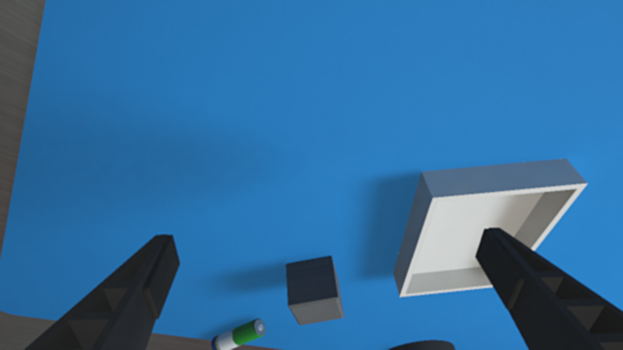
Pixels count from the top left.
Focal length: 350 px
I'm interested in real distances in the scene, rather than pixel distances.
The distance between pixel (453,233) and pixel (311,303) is 9.7cm.
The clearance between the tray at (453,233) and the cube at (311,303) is 4.1cm.
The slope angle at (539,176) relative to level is 90 degrees.
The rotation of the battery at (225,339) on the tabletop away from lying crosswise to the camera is 37 degrees.
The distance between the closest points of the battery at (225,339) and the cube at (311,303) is 6.2cm.
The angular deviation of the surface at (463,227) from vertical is 90 degrees.
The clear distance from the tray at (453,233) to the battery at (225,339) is 11.6cm.
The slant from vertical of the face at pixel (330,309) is 90 degrees.
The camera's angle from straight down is 46 degrees.
